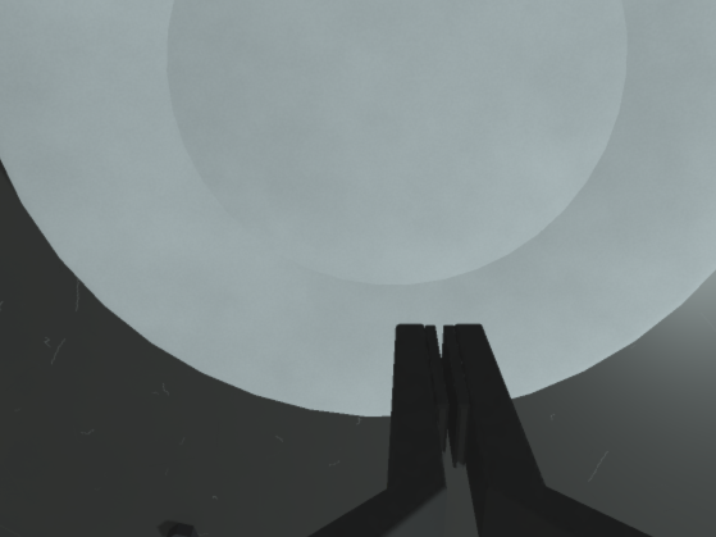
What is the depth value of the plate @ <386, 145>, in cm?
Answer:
22.9cm
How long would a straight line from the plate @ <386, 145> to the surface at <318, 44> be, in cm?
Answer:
4.0cm
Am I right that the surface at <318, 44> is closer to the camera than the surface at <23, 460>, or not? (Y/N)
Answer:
Y
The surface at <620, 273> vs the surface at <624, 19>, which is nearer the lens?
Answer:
The surface at <624, 19>
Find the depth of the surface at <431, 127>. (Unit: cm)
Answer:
22.6cm
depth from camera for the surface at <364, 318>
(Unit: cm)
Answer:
26.1cm
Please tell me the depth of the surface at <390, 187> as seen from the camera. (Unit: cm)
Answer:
23.7cm
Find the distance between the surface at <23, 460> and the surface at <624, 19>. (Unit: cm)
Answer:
31.0cm
